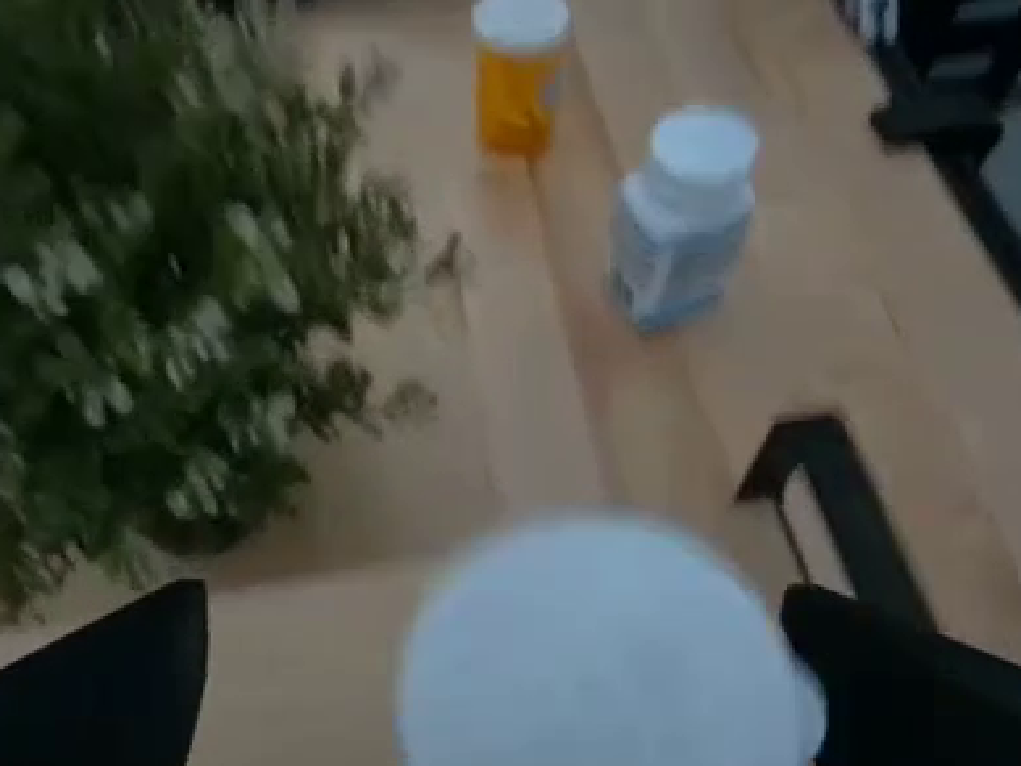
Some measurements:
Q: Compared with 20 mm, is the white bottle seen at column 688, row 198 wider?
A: Yep
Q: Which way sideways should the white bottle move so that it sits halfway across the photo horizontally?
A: Left
